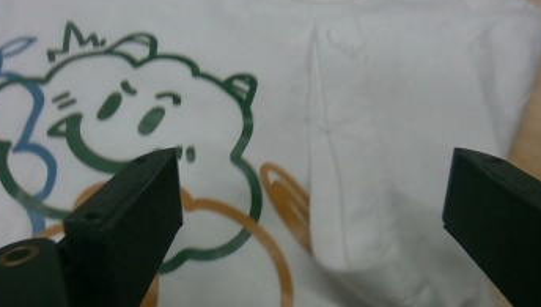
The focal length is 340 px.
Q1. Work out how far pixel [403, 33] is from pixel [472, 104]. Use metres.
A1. 0.049 metres

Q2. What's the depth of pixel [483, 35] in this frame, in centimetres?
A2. 16.7 centimetres

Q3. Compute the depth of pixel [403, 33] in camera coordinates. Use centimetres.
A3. 16.6 centimetres

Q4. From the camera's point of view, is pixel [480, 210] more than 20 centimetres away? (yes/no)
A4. no

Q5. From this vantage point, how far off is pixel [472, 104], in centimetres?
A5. 14.6 centimetres

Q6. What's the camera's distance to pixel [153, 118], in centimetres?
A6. 14.6 centimetres

